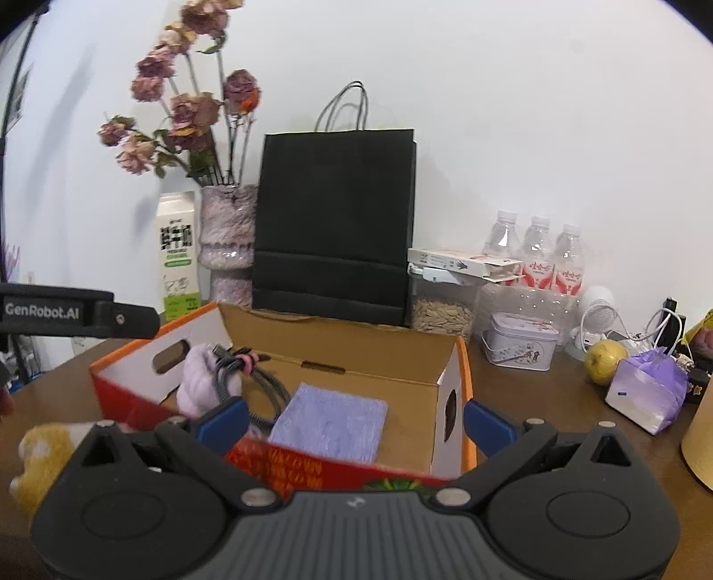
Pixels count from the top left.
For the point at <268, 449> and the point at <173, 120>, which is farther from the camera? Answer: the point at <173, 120>
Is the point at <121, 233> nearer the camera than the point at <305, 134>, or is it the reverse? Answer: the point at <305, 134>
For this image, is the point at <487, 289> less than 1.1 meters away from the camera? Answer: yep
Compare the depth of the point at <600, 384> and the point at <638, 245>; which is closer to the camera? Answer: the point at <600, 384>
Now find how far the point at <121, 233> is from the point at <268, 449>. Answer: 0.855 meters
